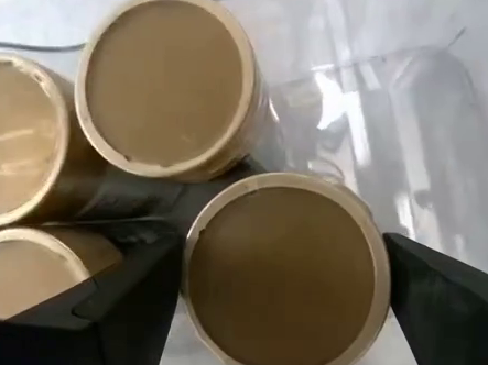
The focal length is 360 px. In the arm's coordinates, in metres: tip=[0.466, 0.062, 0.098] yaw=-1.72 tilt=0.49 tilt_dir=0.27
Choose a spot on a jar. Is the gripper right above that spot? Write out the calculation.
Jar: pixel (285, 276)
Spot straight below the gripper: (285, 251)
Offset right in the picture ≈ 0.002 m
Offset up in the picture ≈ -0.006 m
Picture right, in the arm's axes = (cos(yaw), sin(yaw)) = (cos(-1.72), sin(-1.72)) = (-0.149, -0.989)
Picture up, in the arm's axes = (-sin(yaw), cos(yaw)) = (0.989, -0.149)
Move = offset right × picture right + offset up × picture up = 0.002 × (-0.149, -0.989) + (-0.006) × (0.989, -0.149) = (-0.006, -0.001) m
Goal = tip + move = (0.466, 0.062) + (-0.006, -0.001) = (0.460, 0.061) m
Length of the move = √((-0.006)² + (-0.001)²) = 0.006 m
Lined up (within 0.02 m)? 0.006 < 0.02, so yes
